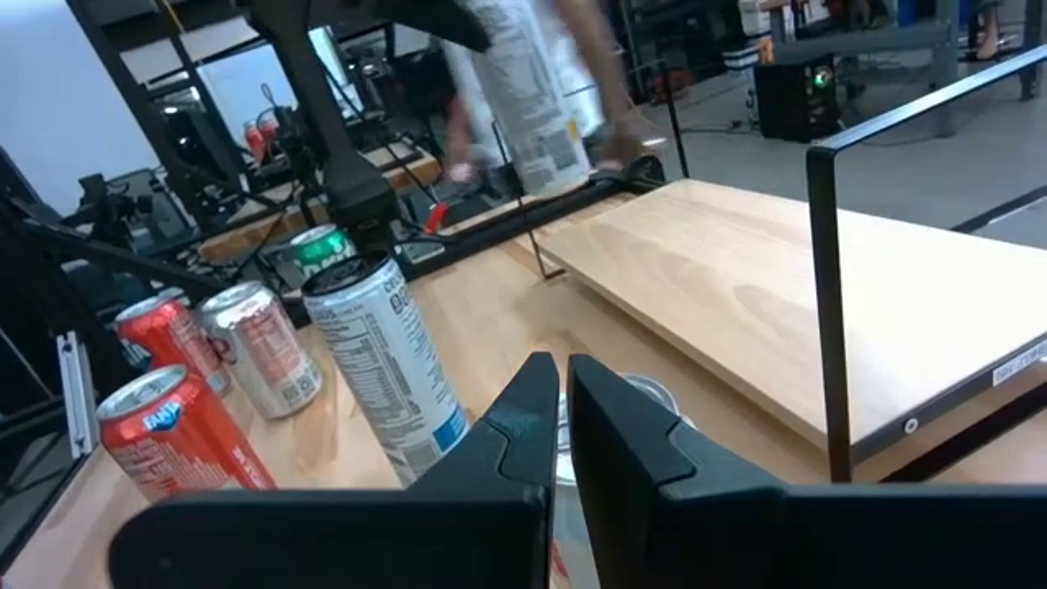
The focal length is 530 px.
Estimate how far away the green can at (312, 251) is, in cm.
64.2
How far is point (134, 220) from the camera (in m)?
2.323
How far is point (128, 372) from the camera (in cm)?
72.5
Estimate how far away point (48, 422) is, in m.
0.724
